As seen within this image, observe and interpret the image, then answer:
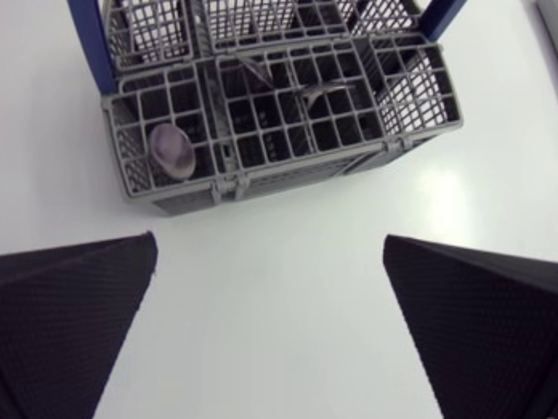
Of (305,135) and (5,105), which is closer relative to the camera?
(305,135)

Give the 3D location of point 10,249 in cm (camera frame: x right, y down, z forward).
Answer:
(-24.7, 4.8, 27.0)

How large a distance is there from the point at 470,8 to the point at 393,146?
0.341m

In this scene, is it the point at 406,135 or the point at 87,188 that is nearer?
the point at 406,135

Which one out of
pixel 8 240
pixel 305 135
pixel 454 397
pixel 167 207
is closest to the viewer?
pixel 454 397

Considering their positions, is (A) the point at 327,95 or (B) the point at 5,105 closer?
(A) the point at 327,95

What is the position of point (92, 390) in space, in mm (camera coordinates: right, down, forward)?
(-43, 45, 71)

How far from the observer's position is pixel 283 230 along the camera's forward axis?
1.020 ft

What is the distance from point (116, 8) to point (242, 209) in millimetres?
187

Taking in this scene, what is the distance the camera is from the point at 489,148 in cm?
35.4

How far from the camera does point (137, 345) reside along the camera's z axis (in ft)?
0.921

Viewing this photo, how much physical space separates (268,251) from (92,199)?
16.0 centimetres

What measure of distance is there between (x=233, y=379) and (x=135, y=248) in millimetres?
238

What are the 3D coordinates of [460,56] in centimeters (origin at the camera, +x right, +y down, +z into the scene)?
(21.8, -17.2, 36.4)

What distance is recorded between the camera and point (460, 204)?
1.113 ft

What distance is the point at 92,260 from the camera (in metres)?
0.072

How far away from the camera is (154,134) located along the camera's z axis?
0.544 feet

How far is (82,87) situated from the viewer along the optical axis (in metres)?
0.297

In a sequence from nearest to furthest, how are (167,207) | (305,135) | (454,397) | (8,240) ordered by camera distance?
(454,397) < (305,135) < (167,207) < (8,240)

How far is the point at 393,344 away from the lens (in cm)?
31.3

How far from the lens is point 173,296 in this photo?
29.1 centimetres

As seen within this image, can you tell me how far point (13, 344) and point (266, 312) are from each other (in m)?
0.265

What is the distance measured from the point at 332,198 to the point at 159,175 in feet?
0.568
